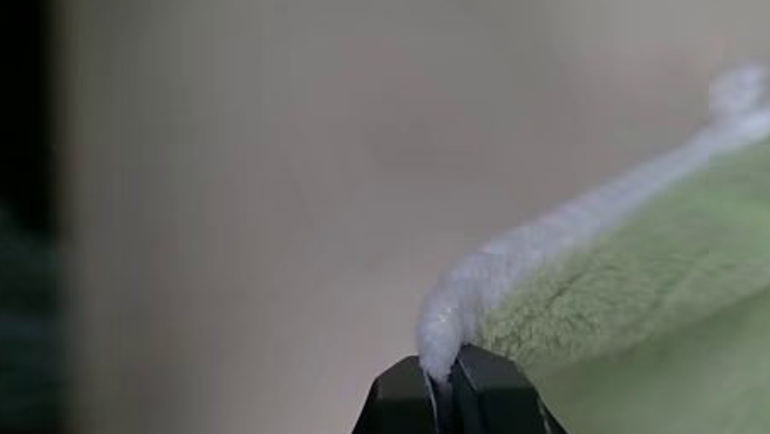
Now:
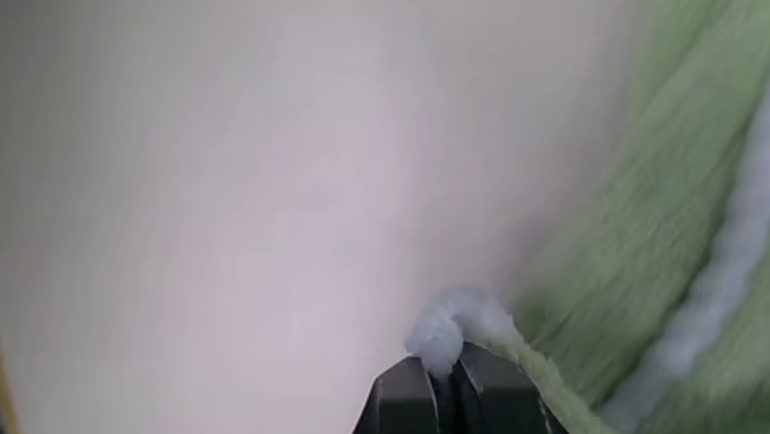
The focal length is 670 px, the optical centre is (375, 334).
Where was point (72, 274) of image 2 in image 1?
out of view
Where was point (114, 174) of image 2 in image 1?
out of view
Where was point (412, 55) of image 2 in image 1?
out of view
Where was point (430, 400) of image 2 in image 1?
on the gripper
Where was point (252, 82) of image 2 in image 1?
out of view
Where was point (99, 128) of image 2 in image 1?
out of view
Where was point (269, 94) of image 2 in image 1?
out of view
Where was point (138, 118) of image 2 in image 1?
out of view
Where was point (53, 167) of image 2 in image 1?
out of view
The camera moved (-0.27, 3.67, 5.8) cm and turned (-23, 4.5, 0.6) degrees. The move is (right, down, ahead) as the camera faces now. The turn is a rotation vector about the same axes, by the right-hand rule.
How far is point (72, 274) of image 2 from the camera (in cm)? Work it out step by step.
In image 1: out of view, so can't triangulate
Depth by eye ≈ 15.3 cm
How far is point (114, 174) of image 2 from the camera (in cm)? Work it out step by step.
In image 1: out of view, so can't triangulate
Depth by eye ≈ 15.5 cm
